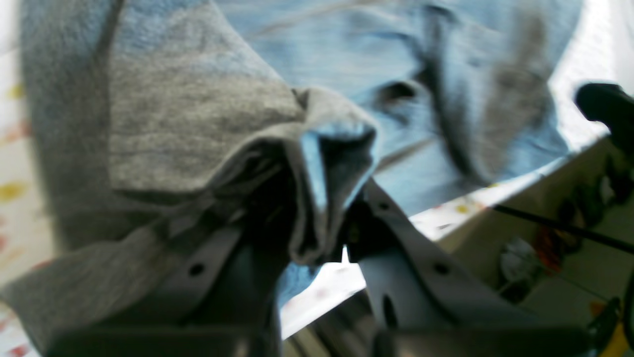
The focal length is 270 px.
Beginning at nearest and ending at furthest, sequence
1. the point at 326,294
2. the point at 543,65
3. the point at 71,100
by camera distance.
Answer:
the point at 71,100, the point at 326,294, the point at 543,65

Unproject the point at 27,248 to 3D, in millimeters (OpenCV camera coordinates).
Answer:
(-156, 35, 140)

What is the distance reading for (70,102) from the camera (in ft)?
0.418

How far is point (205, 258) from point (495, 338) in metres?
0.060

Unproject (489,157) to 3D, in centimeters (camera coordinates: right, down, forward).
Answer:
(17.3, -2.5, 27.7)

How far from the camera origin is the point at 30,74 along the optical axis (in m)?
0.126

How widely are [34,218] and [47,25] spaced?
0.097 metres

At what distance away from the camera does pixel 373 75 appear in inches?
8.20

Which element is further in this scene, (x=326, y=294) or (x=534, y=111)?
(x=534, y=111)

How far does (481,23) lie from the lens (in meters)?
0.246

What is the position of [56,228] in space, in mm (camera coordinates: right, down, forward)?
(-139, 25, 139)

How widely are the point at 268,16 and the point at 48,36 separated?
0.374 ft

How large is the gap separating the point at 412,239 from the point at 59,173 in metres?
0.167

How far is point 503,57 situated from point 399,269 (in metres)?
0.296

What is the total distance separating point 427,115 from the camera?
24.4 cm

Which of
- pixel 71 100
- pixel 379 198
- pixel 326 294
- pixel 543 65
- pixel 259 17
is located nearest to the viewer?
pixel 379 198

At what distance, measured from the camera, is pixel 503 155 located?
28.8 centimetres

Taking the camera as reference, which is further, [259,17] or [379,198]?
[259,17]

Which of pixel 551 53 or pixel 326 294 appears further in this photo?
pixel 551 53

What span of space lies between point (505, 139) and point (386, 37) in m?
0.181

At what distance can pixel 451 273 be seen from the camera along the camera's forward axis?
62mm

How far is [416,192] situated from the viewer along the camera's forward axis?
10.03 inches

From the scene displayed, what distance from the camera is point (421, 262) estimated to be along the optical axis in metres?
0.064
